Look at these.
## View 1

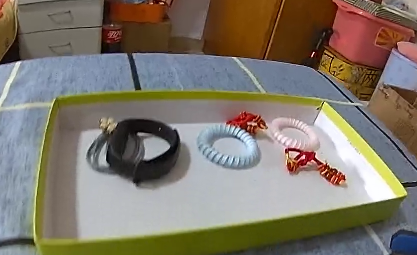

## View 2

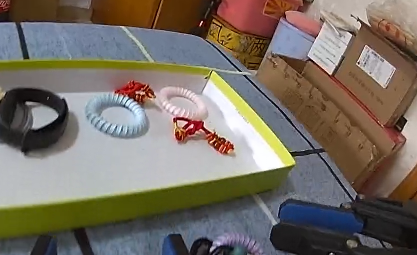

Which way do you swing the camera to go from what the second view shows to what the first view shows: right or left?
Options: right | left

left

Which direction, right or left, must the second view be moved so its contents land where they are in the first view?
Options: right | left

right

